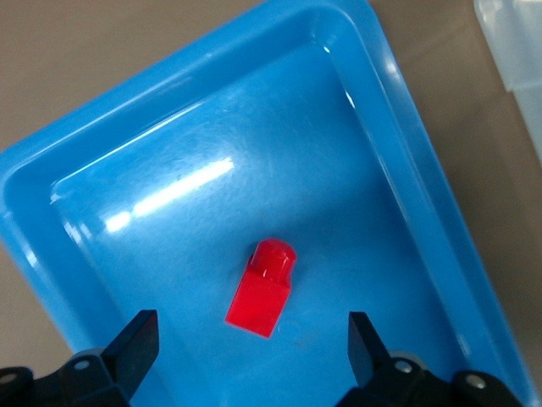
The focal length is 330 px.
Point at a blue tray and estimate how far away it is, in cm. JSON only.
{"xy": [406, 195], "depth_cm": 21.8}
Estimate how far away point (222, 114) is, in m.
0.22
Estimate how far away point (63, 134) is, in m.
0.20
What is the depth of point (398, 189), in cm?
22.2
